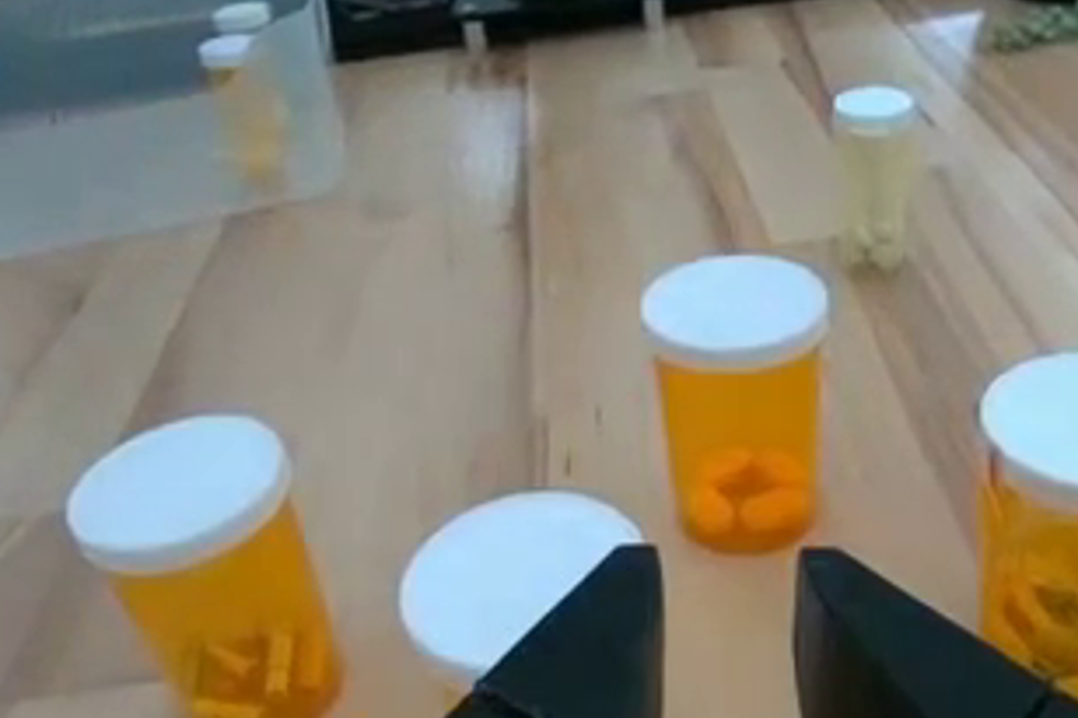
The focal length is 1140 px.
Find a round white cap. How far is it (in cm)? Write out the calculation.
Pixel: (519, 548)
Endpoints: (414, 640), (584, 498)
Span in pixels = sqrt((584 - 414)**2 + (640 - 498)**2) = 222 px
Actual span ~ 4.1 cm
Depth = focal length * actual span / span in pixels = 1140 * 4.1 / 222 = 21.1 cm
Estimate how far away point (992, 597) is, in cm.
24.3
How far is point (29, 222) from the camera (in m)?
0.498
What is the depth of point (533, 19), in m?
0.673
